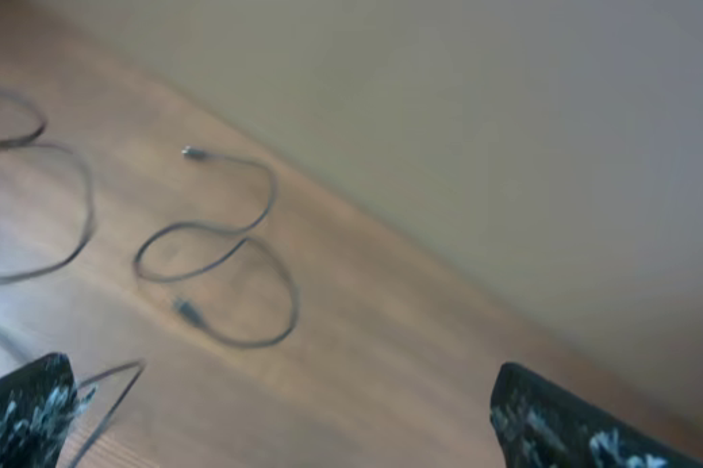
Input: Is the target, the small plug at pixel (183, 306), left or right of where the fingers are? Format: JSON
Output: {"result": "left"}
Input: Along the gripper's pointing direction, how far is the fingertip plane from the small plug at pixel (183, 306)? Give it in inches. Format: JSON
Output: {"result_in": 13.3}
